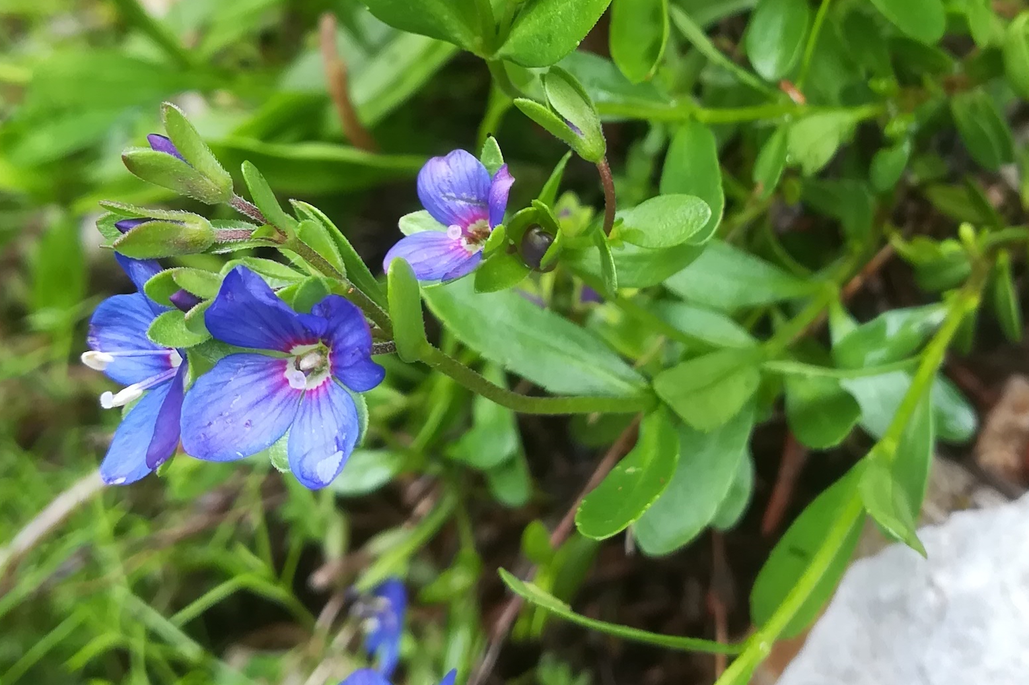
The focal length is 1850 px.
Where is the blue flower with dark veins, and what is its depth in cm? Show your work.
Pixel: (139, 375)
Opposite edges: (126, 255), (139, 479)
Size in pixels = √((139 - 126)² + (479 - 255)²) = 224 px
Real size ≈ 1.3 cm
Distance from the camera = focal length · real size / size in pixels = 1850 · 1.3 / 224 = 10.7 cm
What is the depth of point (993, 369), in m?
0.150
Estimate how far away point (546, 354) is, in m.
0.124
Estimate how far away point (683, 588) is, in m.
0.152
